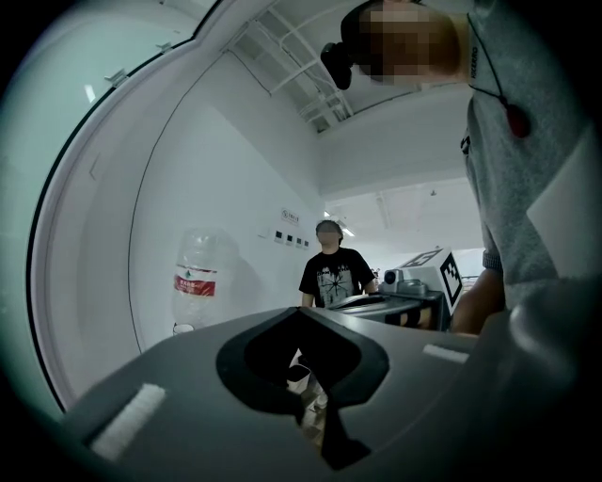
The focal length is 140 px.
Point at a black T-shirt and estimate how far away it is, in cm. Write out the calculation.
Pixel: (335, 277)
Edge pixels: (300, 289), (366, 263)
Size in the image = √((366 - 300)² + (289 - 263)²) = 71 px
Actual size ≈ 50.6 cm
Depth = focal length · actual size / size in the image = 140 · 50.6 / 71 = 99.8 cm
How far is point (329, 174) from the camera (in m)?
1.788
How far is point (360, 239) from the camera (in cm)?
528.1
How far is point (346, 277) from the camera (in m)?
0.886
